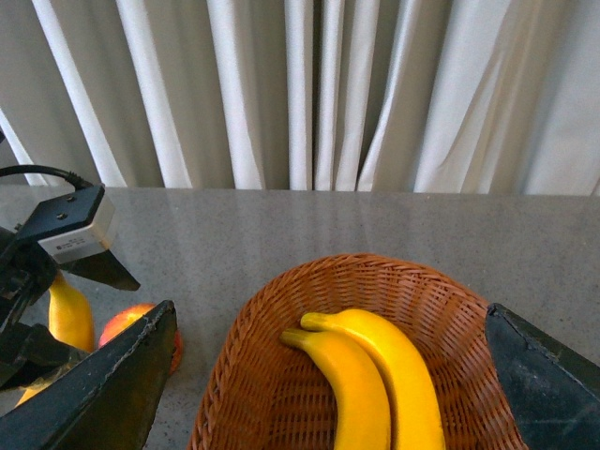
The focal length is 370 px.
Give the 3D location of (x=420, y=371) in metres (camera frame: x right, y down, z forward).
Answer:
(0.093, 0.110, 0.287)

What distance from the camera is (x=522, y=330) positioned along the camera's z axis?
0.280ft

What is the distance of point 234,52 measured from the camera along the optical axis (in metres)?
0.529

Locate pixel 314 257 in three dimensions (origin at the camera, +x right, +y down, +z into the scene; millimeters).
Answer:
(19, 37, 502)

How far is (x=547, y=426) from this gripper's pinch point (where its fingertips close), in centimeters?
5.3

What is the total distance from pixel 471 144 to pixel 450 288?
0.311 metres

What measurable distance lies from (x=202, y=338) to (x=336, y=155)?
1.210 feet

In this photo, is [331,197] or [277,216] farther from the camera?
[331,197]

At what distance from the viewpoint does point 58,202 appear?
236mm

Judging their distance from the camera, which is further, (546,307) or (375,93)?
(375,93)

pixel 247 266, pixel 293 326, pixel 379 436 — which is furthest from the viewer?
pixel 247 266

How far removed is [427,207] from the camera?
0.605m

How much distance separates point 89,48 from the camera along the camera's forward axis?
0.567 meters

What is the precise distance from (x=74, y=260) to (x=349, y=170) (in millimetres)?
466

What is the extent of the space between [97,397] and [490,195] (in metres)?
0.678

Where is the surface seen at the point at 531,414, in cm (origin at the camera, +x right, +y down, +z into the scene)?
(5.1, 4.1, 8.2)

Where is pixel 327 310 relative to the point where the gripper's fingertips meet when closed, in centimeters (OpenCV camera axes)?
(2.0, 6.1, 28.4)

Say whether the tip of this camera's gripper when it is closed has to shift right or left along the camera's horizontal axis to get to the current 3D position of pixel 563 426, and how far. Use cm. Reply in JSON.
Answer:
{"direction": "right", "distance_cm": 4.5}

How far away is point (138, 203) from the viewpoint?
24.82 inches

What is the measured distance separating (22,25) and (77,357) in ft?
1.928

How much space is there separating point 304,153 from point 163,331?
550 mm

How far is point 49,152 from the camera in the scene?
675 millimetres

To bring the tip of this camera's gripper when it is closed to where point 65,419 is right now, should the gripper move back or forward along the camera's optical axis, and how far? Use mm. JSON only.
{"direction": "back", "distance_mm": 41}

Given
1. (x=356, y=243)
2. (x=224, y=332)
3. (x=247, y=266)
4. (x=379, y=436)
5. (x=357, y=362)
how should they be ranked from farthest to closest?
(x=356, y=243), (x=247, y=266), (x=224, y=332), (x=357, y=362), (x=379, y=436)

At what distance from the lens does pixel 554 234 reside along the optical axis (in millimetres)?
533

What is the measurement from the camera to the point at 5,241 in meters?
0.214

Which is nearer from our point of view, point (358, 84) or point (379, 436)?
point (379, 436)
